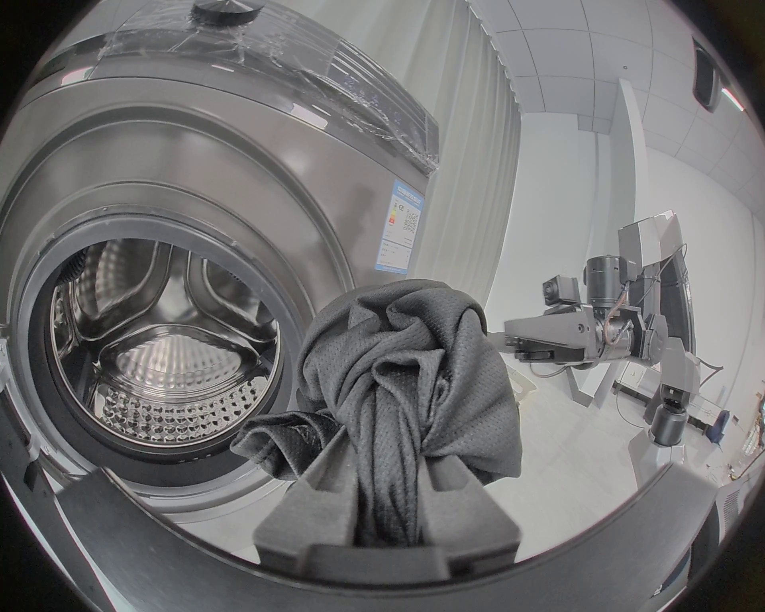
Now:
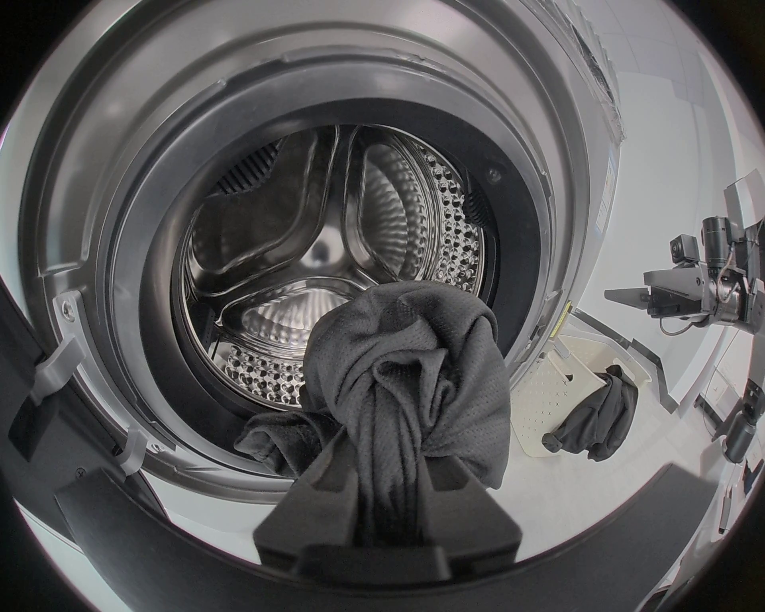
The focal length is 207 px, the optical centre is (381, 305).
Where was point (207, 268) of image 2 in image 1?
[87, 314]
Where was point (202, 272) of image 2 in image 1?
[82, 317]
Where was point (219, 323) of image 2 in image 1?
[98, 365]
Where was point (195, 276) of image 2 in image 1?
[77, 321]
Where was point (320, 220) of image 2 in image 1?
[170, 273]
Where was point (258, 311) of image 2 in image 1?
[128, 354]
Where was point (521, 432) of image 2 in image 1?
hidden
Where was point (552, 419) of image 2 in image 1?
hidden
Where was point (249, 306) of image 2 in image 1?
[120, 350]
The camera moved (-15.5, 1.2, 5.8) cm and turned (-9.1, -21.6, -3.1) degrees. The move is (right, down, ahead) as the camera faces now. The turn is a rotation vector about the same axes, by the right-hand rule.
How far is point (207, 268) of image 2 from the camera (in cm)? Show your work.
Same point in image 1: (87, 314)
Lens distortion: too large to triangulate
Estimated depth ≈ 30.0 cm
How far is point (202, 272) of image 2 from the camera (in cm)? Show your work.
Same point in image 1: (82, 317)
Lens distortion: too large to triangulate
Estimated depth ≈ 29.7 cm
